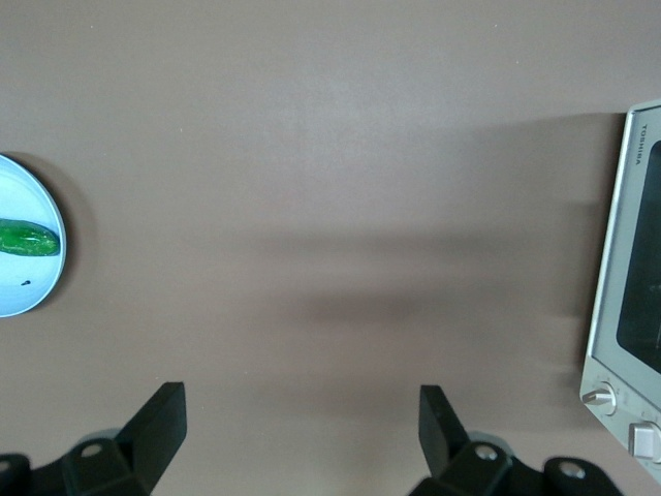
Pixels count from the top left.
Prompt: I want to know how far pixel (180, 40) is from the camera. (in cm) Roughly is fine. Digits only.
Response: 48

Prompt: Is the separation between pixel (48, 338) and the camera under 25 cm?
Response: no

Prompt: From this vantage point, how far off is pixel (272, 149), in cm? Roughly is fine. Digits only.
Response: 50

